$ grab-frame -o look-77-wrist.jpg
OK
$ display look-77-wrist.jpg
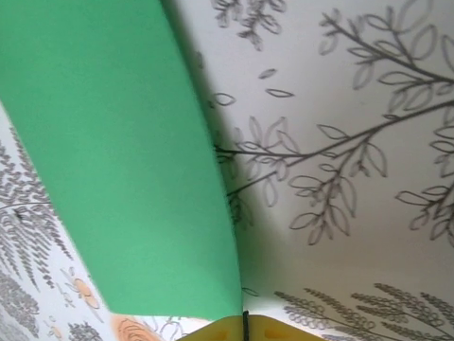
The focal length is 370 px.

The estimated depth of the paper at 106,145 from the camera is 11.4cm.
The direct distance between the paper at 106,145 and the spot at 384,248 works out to 8.3cm.
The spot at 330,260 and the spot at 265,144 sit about 3.1cm from each other.
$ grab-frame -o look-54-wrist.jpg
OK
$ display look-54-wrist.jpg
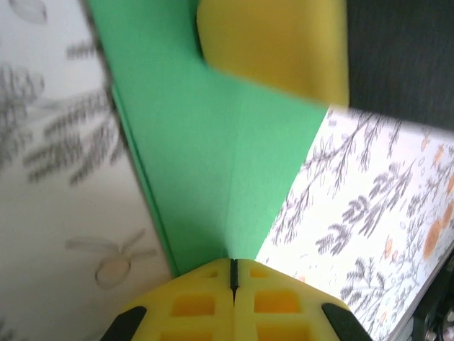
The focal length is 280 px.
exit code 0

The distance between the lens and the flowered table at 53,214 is 5.9cm.
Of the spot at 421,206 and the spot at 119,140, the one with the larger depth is the spot at 421,206.
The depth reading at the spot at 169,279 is 8.2cm.
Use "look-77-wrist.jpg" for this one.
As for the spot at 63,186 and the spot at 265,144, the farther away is the spot at 63,186.
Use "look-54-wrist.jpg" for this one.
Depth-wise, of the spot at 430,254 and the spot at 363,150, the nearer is the spot at 363,150.
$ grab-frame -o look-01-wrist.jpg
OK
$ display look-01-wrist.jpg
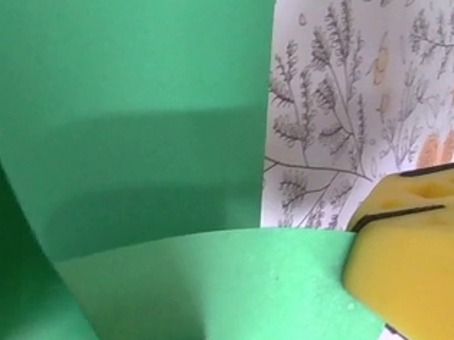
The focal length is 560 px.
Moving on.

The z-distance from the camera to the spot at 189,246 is 8.8cm.
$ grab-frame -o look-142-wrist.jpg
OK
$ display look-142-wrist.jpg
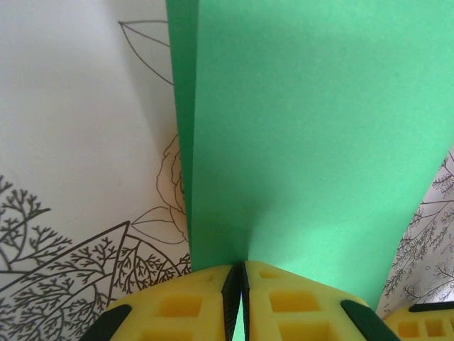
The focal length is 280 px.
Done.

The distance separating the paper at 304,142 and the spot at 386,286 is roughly 10.7cm.
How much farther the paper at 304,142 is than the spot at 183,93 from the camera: 2.2cm.
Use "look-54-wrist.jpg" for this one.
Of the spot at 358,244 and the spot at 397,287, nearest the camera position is the spot at 358,244.
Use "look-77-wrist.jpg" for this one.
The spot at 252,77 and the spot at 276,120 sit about 1.0cm from each other.
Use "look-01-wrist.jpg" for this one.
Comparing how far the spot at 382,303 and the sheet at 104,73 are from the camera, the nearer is the sheet at 104,73.
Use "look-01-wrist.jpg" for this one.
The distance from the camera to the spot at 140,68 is 9.9cm.
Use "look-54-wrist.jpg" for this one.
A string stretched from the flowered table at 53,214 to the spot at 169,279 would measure 3.8cm.
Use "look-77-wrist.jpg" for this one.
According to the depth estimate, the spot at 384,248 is 7.5cm from the camera.
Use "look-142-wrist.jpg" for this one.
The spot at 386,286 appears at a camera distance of 14.4cm.
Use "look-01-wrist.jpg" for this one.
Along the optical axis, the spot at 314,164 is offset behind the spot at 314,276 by 6.8cm.
